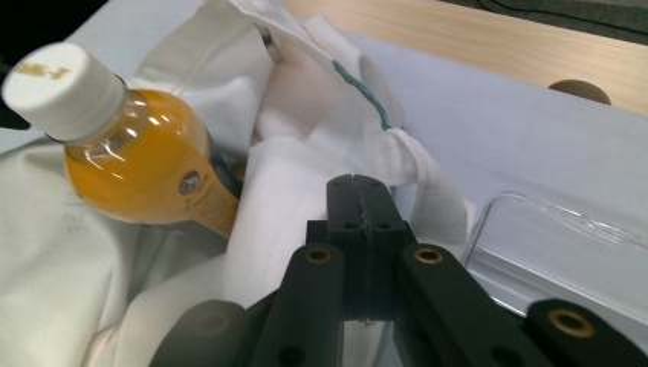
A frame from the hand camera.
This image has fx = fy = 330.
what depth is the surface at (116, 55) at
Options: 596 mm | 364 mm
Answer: 364 mm
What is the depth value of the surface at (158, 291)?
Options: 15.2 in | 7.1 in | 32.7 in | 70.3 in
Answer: 7.1 in
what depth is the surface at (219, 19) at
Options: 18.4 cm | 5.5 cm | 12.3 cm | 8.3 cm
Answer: 18.4 cm
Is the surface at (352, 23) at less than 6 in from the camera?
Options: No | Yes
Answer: No
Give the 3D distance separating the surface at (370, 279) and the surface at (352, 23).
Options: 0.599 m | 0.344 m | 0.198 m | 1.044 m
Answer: 0.344 m
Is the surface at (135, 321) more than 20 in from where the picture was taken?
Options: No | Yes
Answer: No
